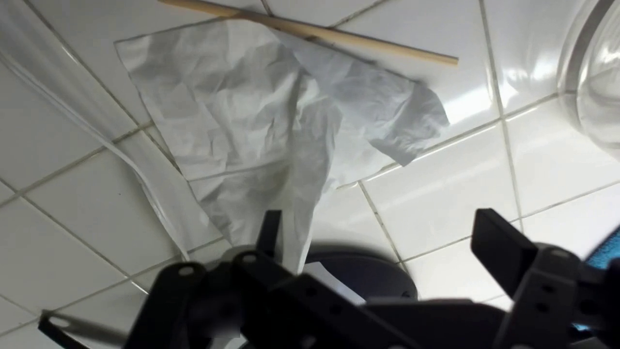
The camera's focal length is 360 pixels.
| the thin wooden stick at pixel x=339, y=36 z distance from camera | 21.2 cm |
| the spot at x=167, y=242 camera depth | 30.7 cm |
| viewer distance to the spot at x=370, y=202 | 29.3 cm |
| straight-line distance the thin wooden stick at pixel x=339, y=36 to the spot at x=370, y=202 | 13.6 cm |
